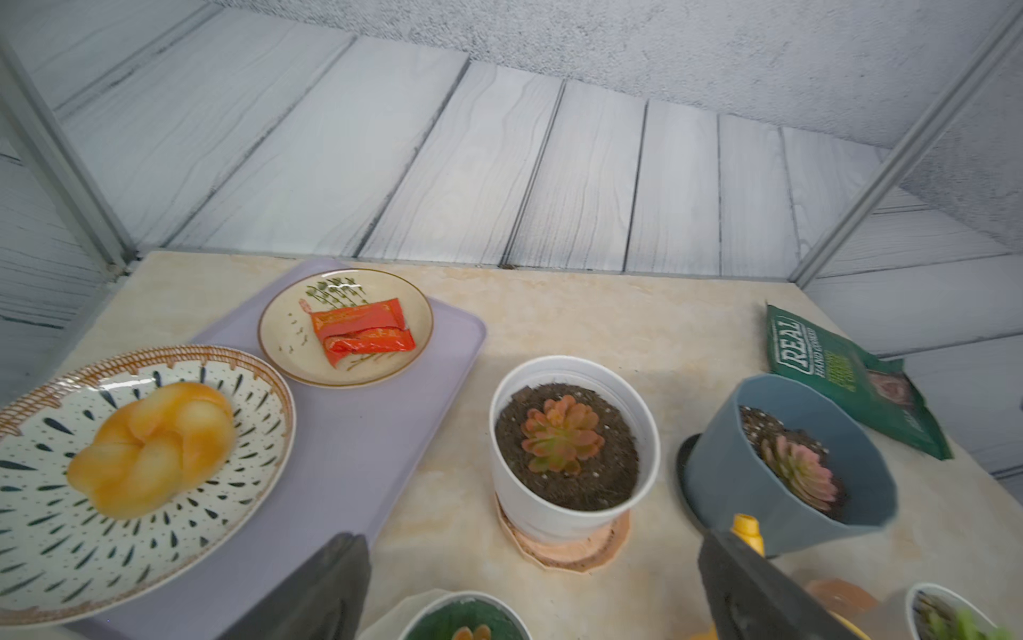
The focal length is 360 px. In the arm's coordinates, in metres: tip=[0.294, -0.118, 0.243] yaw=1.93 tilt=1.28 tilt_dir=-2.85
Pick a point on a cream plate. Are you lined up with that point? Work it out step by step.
Cream plate: pixel (278, 342)
Going straight down, the gripper lands: below the picture
Error right in the picture ≈ -0.219 m
Error up in the picture ≈ 0.237 m
Picture right, in the arm's axes = (cos(yaw), sin(yaw)) = (cos(1.93), sin(1.93)) = (-0.352, 0.936)
Picture up, in the arm's axes = (-sin(yaw), cos(yaw)) = (-0.936, -0.352)
Move = error right × picture right + error up × picture up = -0.219 × (-0.352, 0.936) + 0.237 × (-0.936, -0.352) = (-0.145, -0.288) m
New position = tip + move = (0.294, -0.118) + (-0.145, -0.288) = (0.149, -0.406) m
Distance to move = √((-0.145)² + (-0.288)²) = 0.322 m
Lined up (within 0.02 m)? 0.322 ≥ 0.02, so no
